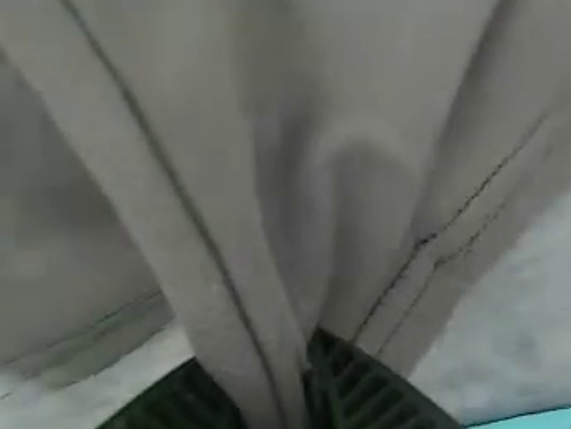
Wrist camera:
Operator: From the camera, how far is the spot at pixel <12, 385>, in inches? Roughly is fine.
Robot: 8
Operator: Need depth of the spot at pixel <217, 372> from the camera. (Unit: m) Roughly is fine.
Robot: 0.12
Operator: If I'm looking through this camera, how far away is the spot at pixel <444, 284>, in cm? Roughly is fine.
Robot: 18
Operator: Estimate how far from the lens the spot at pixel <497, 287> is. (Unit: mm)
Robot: 205
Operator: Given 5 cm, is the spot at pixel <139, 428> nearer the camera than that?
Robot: no
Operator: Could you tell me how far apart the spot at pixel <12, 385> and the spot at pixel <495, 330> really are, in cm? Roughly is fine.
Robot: 13
